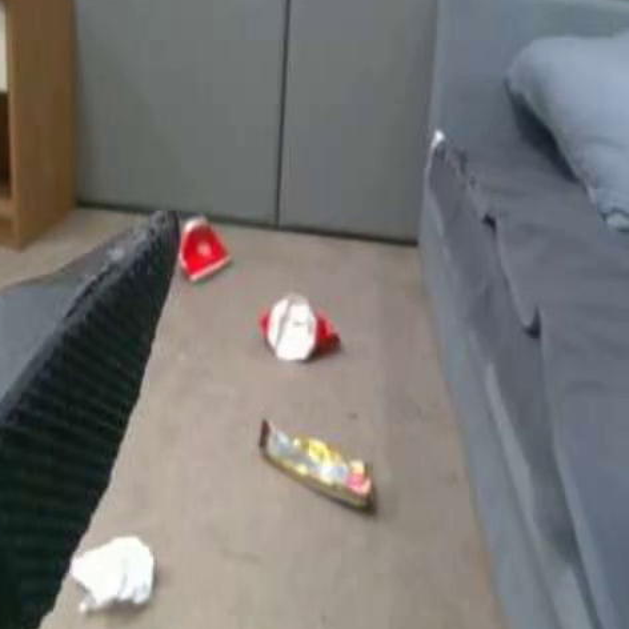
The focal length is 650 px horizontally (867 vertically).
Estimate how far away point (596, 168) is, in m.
1.139
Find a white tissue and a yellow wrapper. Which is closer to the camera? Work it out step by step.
White tissue: at (113, 572), depth ≈ 69.4 cm
Yellow wrapper: at (345, 479), depth ≈ 93.1 cm
Comparison: 69.4 < 93.1
Closer: white tissue
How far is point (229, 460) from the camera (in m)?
0.943
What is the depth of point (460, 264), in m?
1.040
